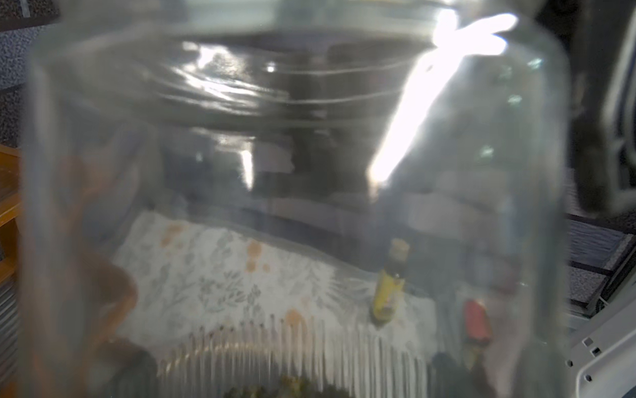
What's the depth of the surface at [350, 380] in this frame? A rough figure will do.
roughly 3in
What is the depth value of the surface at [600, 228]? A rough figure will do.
roughly 27in
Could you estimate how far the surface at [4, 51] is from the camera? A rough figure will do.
roughly 17in
